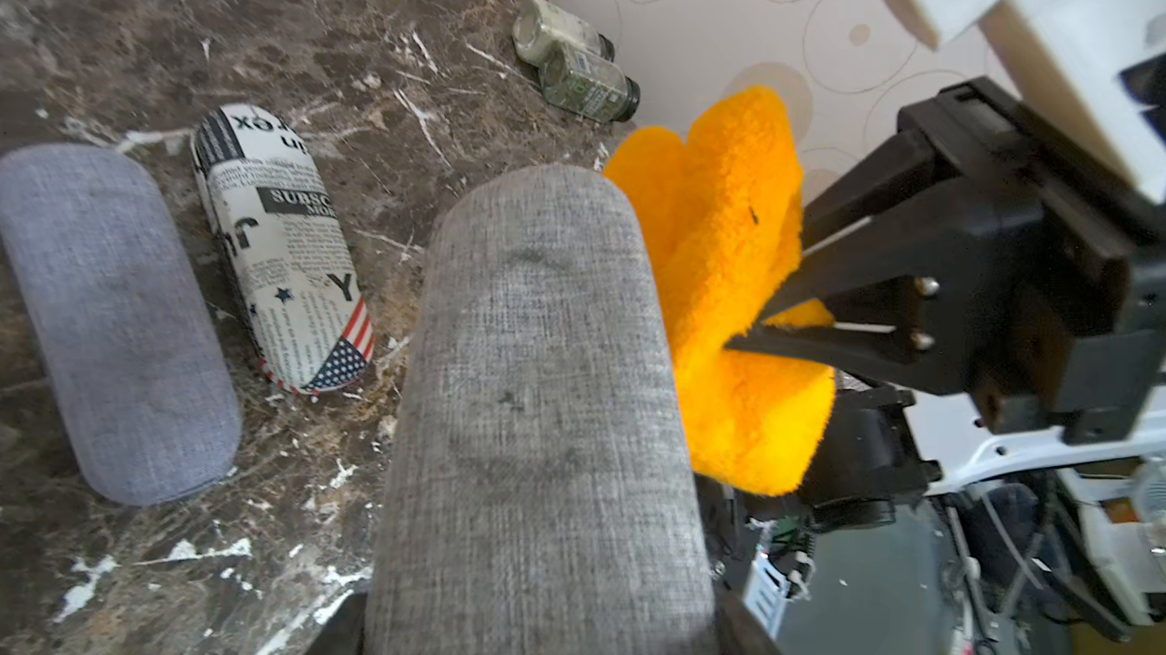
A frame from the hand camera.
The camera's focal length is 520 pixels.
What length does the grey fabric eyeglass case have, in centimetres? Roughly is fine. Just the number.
16
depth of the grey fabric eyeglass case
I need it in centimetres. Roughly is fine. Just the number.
22
